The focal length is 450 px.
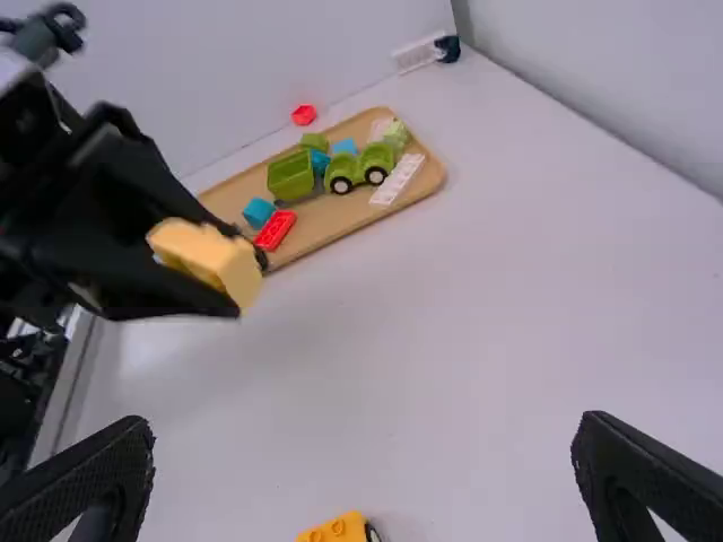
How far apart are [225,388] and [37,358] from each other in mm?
238

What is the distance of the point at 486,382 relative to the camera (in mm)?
348

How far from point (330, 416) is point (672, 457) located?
32.9cm

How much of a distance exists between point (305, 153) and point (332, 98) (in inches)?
10.12

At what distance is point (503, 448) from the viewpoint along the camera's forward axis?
0.311m

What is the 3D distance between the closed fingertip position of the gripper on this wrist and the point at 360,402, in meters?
0.289

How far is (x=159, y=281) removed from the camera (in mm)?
175

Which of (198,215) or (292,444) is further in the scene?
(292,444)

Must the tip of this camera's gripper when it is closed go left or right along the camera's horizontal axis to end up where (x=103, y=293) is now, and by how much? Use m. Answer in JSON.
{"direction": "left", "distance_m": 0.115}

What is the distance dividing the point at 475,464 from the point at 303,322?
8.82 inches

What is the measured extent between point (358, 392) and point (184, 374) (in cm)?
20.7

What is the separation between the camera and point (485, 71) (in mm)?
694

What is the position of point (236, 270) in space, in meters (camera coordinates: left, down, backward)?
(0.050, -0.002, -0.176)

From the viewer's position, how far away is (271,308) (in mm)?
494

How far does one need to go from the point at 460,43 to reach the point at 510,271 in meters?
0.570

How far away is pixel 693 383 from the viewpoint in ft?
0.972

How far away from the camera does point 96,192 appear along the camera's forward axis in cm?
19.1

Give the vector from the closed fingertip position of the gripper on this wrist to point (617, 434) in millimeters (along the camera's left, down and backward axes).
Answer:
(-45, -6, 16)

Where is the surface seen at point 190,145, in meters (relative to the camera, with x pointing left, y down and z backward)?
(0.315, -0.240, -0.805)

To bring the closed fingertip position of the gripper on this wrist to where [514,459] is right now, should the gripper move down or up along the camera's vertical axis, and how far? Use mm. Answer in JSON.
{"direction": "down", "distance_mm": 91}

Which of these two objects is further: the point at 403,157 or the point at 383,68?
the point at 383,68

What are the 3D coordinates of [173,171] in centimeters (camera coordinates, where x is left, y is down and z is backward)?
(35.5, -19.7, -82.6)

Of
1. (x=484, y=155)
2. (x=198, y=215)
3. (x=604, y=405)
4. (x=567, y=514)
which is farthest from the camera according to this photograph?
(x=484, y=155)

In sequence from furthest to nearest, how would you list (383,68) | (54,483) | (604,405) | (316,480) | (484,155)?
(383,68), (484,155), (316,480), (604,405), (54,483)

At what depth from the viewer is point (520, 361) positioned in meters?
0.350

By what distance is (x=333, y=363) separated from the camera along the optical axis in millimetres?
413

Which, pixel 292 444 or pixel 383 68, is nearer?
pixel 292 444
